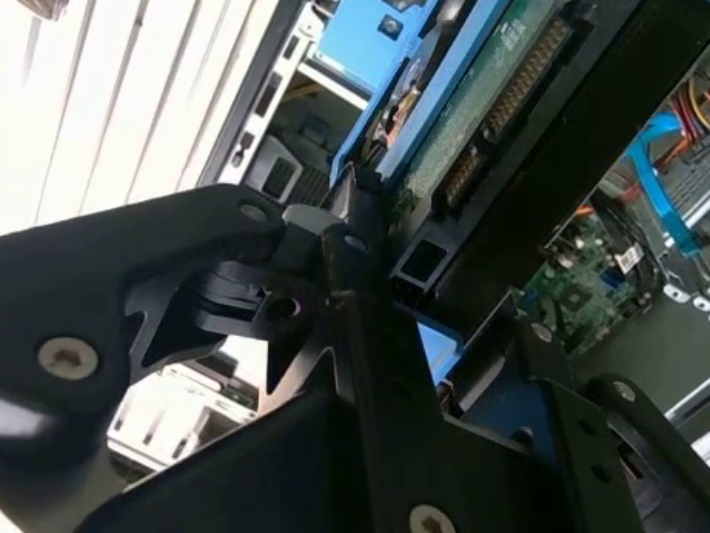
[request] Along the camera's optical axis, how much farther is the point at [498, 298] than the point at [587, 34]?
[reply] 0.027 metres
[request] Along the camera's optical axis, how much farther is the point at [629, 322] than the point at [664, 355]?
[reply] 0.078 metres
[request] Along the camera's optical axis, how much farther is the point at [649, 385] than the point at [627, 40]?
[reply] 0.338 metres
[request] Roughly how far is the point at [627, 40] from the point at [629, 322] in the actual scene?
[reply] 0.471 metres
[request] If I'm looking through this camera, how far away is the point at [624, 127]?
[reply] 0.107 metres
